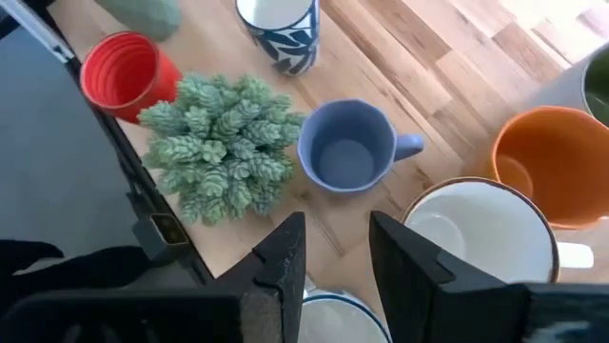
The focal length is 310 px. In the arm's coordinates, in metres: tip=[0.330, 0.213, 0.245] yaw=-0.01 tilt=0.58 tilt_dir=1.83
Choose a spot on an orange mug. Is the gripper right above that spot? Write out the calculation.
Orange mug: pixel (546, 158)
Where the gripper would land: (357, 231)
Error right in the picture ~ 0.168 m
Error up in the picture ~ 0.062 m
Picture right, in the arm's axes = (cos(yaw), sin(yaw)) = (cos(-0.01), sin(-0.01)) = (1.000, -0.010)
Picture up, in the arm's axes = (-sin(yaw), cos(yaw)) = (0.010, 1.000)
Move = error right * picture right + error up * picture up = 0.168 * (1.000, -0.010) + 0.062 * (0.010, 1.000) = (0.169, 0.060) m
Target = tip + move = (0.330, 0.213) + (0.169, 0.060) = (0.499, 0.273) m
Length of the move = sqrt(0.169**2 + 0.060**2) = 0.179 m
Lined up (within 0.02 m)? 0.179 >= 0.02, so no
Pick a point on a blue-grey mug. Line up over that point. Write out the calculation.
Blue-grey mug: pixel (352, 146)
Where the gripper would land: (357, 231)
Error right in the picture ~ -0.004 m
Error up in the picture ~ 0.100 m
Picture right, in the arm's axes = (cos(yaw), sin(yaw)) = (cos(-0.01), sin(-0.01)) = (1.000, -0.010)
Picture up, in the arm's axes = (-sin(yaw), cos(yaw)) = (0.010, 1.000)
Move = error right * picture right + error up * picture up = -0.004 * (1.000, -0.010) + 0.100 * (0.010, 1.000) = (-0.003, 0.100) m
Target = tip + move = (0.330, 0.213) + (-0.003, 0.100) = (0.327, 0.313) m
Length of the move = sqrt((-0.003)**2 + 0.100**2) = 0.100 m
Lined up before the move (within 0.02 m)? 0.100 >= 0.02, so no
